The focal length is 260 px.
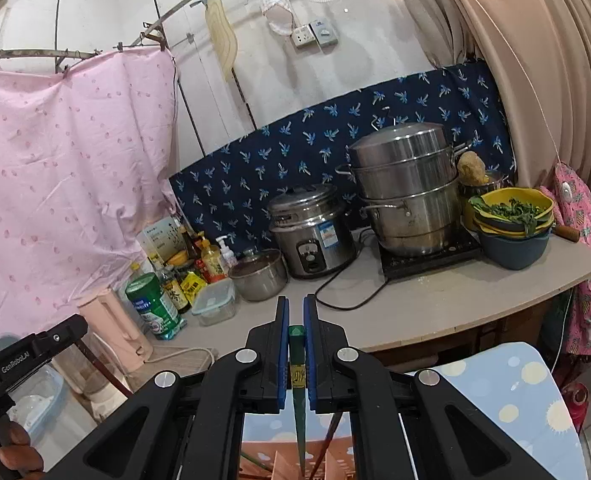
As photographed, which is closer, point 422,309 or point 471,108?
point 422,309

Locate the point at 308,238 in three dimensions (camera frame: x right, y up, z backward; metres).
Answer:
(0.037, 0.006, -0.761)

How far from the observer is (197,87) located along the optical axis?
40.10 inches

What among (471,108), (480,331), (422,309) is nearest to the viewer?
(422,309)

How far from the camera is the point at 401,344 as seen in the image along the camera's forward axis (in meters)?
0.46

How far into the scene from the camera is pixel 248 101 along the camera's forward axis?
3.306 feet

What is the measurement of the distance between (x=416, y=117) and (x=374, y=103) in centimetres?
16.3

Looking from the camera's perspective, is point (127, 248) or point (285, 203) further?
point (127, 248)

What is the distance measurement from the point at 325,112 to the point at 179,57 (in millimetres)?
815

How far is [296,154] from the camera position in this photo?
95.0 cm

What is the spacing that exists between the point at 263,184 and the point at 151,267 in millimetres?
591

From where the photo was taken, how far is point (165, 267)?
0.95 meters

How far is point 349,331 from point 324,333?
49.9 centimetres

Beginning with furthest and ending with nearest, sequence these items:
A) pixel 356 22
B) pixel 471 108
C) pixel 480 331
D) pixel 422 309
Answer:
1. pixel 356 22
2. pixel 471 108
3. pixel 480 331
4. pixel 422 309

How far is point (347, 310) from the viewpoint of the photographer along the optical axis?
61.9 cm

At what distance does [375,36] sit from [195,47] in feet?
2.69

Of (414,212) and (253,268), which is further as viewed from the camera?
(253,268)

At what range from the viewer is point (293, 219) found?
763 millimetres

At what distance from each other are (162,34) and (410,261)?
1503mm

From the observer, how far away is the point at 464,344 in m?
0.57

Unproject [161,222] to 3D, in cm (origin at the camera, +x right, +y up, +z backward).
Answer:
(-60.2, 7.9, -106.6)

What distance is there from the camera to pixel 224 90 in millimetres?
1005

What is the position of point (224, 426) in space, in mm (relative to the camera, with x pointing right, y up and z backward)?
(-16, -42, -47)
